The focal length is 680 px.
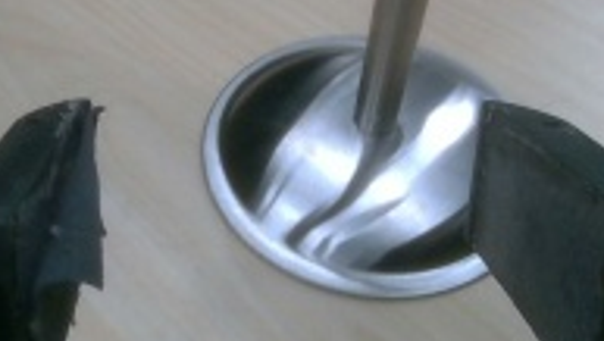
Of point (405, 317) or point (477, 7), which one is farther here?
point (477, 7)

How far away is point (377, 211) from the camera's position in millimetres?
287

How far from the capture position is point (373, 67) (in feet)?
0.86

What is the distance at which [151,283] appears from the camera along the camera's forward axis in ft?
0.87

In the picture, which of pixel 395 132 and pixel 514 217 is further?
pixel 395 132

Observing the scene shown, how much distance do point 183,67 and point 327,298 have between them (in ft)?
0.45

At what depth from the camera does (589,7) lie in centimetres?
38.0

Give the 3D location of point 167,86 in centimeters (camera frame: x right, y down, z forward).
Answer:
(-6.6, -4.1, 32.6)

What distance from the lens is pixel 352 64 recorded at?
33.4 cm

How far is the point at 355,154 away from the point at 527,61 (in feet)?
0.38

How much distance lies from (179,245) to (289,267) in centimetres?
4.5

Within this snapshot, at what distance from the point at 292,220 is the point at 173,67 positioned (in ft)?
0.35

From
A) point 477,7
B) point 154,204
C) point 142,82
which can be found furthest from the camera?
point 477,7

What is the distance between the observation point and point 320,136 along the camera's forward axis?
12.00 inches

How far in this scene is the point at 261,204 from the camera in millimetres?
284

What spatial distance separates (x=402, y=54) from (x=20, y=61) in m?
0.20

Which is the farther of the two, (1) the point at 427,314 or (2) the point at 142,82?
(2) the point at 142,82

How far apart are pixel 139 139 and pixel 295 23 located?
109 mm

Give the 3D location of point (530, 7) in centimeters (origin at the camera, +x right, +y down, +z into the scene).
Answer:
(12.3, -8.9, 37.7)

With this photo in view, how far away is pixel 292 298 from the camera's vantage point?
26.7cm

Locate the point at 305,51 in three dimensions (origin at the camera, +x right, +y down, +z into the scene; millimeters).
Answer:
(1, -60, 340)

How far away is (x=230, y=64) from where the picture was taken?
1.107 feet

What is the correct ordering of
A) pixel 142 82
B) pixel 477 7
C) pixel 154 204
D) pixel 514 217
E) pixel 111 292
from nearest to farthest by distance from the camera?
1. pixel 514 217
2. pixel 111 292
3. pixel 154 204
4. pixel 142 82
5. pixel 477 7
